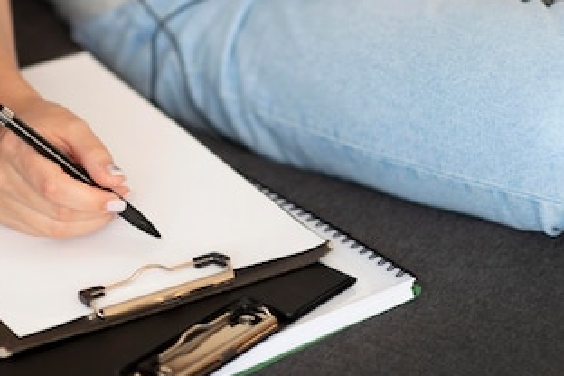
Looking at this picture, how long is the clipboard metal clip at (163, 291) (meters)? Roughly 0.09 m.
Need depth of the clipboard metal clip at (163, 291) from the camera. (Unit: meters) Roughly 1.26 m.
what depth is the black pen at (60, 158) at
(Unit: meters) Roughly 1.26 m.
